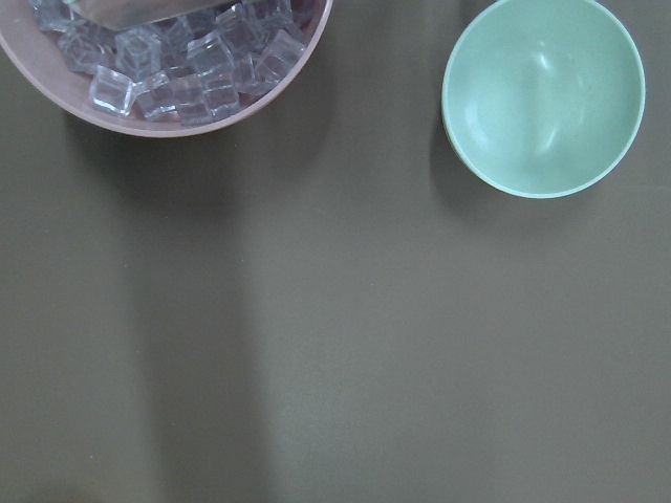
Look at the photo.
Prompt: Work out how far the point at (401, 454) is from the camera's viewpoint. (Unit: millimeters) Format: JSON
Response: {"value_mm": 393}

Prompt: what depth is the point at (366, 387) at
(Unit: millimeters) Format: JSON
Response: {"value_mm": 387}

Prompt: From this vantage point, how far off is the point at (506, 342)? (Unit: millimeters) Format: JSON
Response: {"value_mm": 388}

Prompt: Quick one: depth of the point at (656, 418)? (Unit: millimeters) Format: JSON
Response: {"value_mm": 397}

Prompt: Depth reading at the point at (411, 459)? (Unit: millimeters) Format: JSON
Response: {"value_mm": 394}

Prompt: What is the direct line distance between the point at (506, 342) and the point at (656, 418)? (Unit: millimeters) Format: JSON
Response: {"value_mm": 144}

